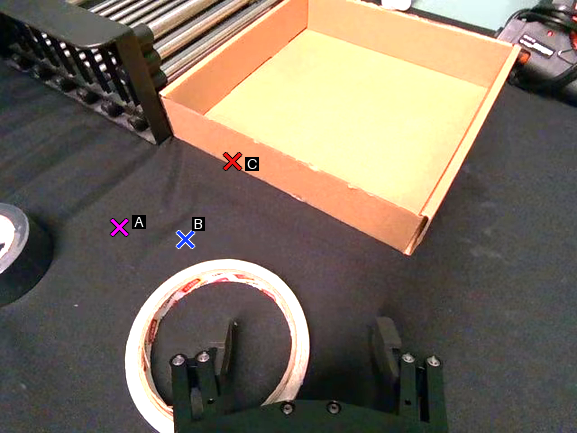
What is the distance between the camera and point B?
Looks like 22.6 centimetres.
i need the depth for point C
It's about 25.6 centimetres away.
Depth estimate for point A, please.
About 23.2 centimetres.
